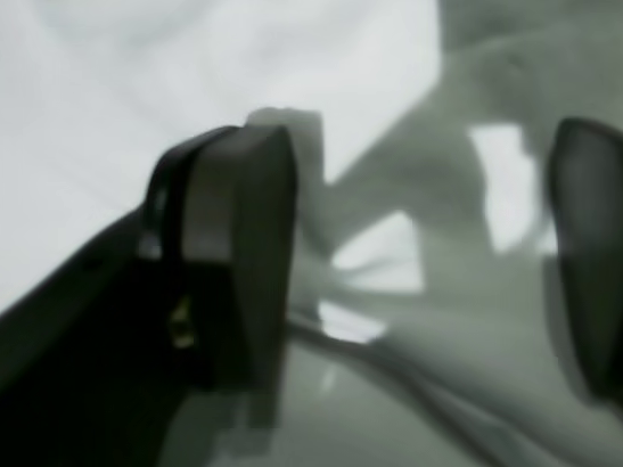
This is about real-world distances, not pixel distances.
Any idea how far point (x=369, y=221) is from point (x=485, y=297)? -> ~0.026 m.
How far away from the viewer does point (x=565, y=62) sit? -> ~0.110 m.
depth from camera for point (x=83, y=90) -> ~0.129 m.
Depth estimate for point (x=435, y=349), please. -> ~0.113 m.
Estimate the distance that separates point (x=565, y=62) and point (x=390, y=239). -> ~0.047 m.
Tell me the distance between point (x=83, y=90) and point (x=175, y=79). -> ~0.018 m.
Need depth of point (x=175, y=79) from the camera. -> ~0.126 m.
